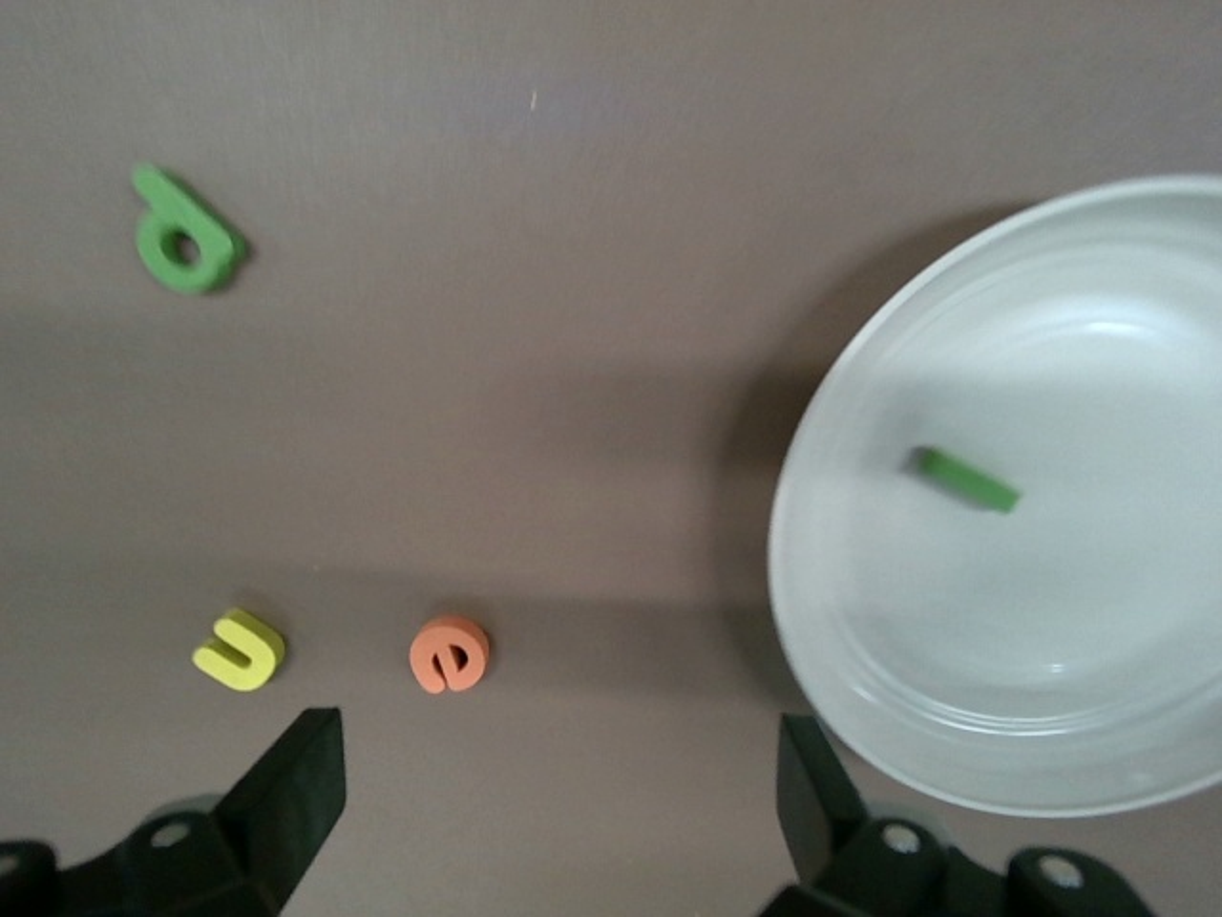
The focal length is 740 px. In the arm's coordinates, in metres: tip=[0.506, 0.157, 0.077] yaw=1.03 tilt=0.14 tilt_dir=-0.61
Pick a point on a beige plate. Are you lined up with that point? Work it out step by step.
Beige plate: pixel (860, 633)
Spot straight below the gripper: (582, 575)
Error right in the picture ≈ 0.092 m
Error up in the picture ≈ -0.019 m
Picture right, in the arm's axes = (cos(yaw), sin(yaw)) = (cos(1.03), sin(1.03)) = (0.515, 0.857)
Picture up, in the arm's axes = (-sin(yaw), cos(yaw)) = (-0.857, 0.515)
Move = error right × picture right + error up × picture up = 0.092 × (0.515, 0.857) + (-0.019) × (-0.857, 0.515) = (0.064, 0.069) m
Target = tip + move = (0.506, 0.157) + (0.064, 0.069) = (0.570, 0.226) m
Distance to move = √(0.064² + 0.069²) = 0.094 m
Lined up (within 0.02 m)? 0.094 ≥ 0.02, so no
